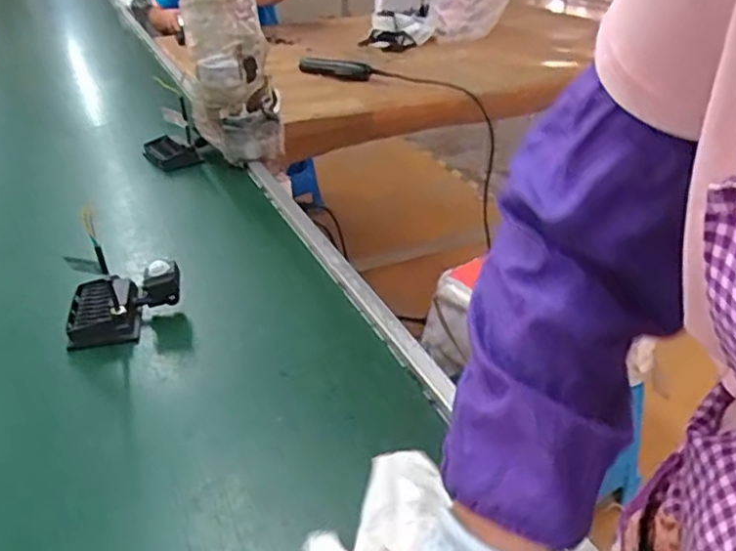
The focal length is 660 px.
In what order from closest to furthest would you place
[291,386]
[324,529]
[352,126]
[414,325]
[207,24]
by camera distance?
[324,529] → [291,386] → [207,24] → [352,126] → [414,325]

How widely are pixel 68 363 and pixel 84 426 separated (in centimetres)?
11.7

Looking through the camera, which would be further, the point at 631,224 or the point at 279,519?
the point at 279,519

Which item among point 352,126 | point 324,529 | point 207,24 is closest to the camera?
point 324,529

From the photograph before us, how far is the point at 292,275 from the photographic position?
2.687ft

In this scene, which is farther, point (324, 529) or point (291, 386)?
point (291, 386)

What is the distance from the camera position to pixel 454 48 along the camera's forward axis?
1859 mm

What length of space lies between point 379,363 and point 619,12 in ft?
1.45

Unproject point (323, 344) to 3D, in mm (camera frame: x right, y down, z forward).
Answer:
(-48, 73, 701)

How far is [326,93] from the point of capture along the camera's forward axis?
1445 mm

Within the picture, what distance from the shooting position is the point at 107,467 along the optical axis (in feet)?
1.84

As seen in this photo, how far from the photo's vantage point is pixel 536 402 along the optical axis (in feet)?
1.11

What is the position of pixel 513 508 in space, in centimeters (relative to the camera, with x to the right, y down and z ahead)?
(7.1, 11.4, 32.9)

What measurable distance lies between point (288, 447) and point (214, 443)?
0.07 metres

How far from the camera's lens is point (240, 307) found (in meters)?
0.76

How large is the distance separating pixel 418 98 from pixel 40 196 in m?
0.84

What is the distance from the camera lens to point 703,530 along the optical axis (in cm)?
31.5

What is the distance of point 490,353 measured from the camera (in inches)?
14.31

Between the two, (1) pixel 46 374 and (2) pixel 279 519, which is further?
(1) pixel 46 374

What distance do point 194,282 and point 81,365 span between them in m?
0.17

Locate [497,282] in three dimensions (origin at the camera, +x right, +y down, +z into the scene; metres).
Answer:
(0.075, 0.004, 0.388)

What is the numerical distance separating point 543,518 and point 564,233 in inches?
5.52

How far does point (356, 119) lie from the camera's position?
1.38 metres
